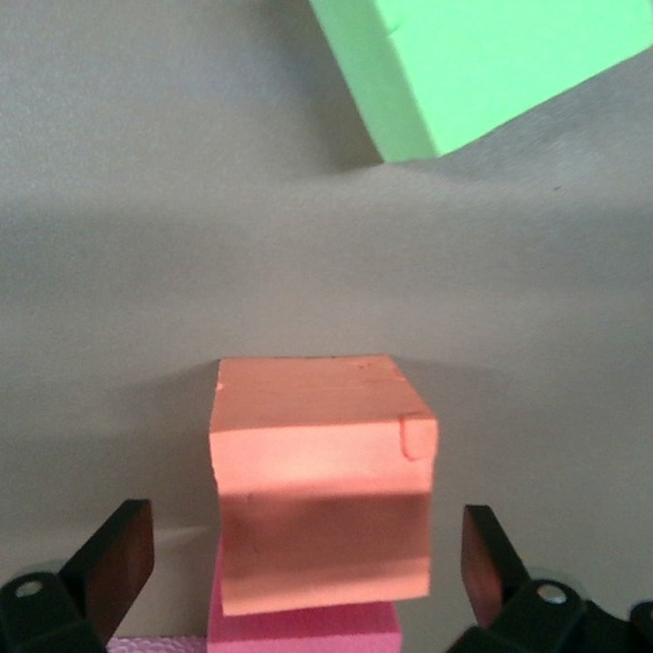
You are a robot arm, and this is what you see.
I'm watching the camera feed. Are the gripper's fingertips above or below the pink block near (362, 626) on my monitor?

Above.

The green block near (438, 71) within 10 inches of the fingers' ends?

Yes.

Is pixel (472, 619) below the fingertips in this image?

Yes.

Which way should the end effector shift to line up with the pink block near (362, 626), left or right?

Right.

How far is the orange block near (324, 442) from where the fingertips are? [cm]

4.3 centimeters.

